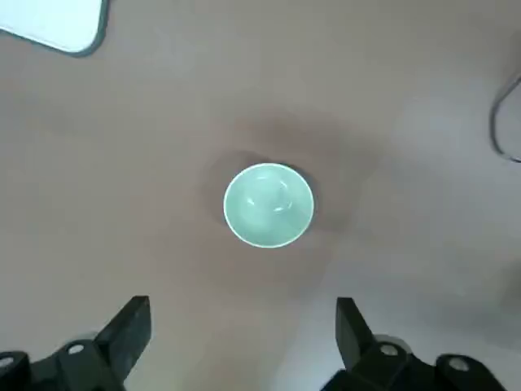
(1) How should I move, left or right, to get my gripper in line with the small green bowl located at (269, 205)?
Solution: Right
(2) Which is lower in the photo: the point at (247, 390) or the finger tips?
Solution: The point at (247, 390)
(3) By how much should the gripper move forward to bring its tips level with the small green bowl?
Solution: 30.5 cm
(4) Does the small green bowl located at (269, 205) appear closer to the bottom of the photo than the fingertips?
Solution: No
